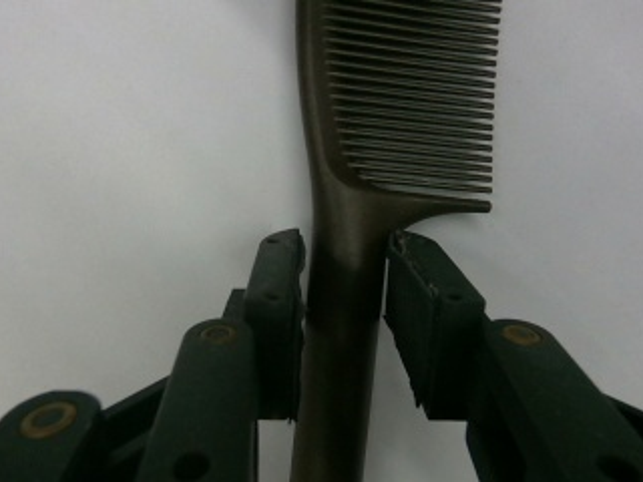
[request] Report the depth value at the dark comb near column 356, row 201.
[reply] Maybe 9.0 centimeters.
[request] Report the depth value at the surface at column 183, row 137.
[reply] Maybe 11.1 centimeters.
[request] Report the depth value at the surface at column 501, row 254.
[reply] Maybe 12.0 centimeters.
